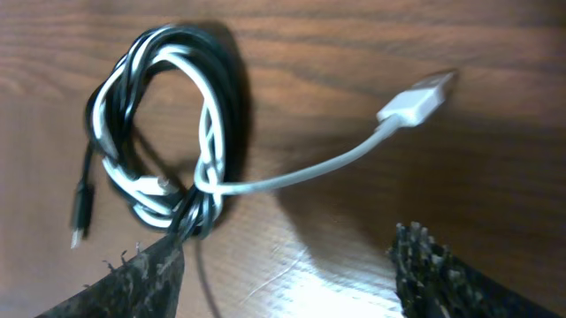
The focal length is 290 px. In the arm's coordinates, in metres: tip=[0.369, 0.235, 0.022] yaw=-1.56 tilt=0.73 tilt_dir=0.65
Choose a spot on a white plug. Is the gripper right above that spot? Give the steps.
White plug: at (417, 102)
Where the gripper would land: (313, 249)
Error right in the image ~ 0.044 m
Error up in the image ~ 0.052 m
Image right, in the arm's axes = (cos(yaw), sin(yaw)) = (cos(-1.56), sin(-1.56)) = (0.011, -1.000)
Image up, in the arm's axes = (-sin(yaw), cos(yaw)) = (1.000, 0.011)
Move = error right * image right + error up * image up = 0.044 * (0.011, -1.000) + 0.052 * (1.000, 0.011) = (0.052, -0.043) m
Target = tip + move = (0.369, 0.235) + (0.052, -0.043) = (0.421, 0.192) m
Distance to move = sqrt(0.052**2 + (-0.043)**2) = 0.067 m
Lined up (within 0.02 m)? 0.067 >= 0.02, so no
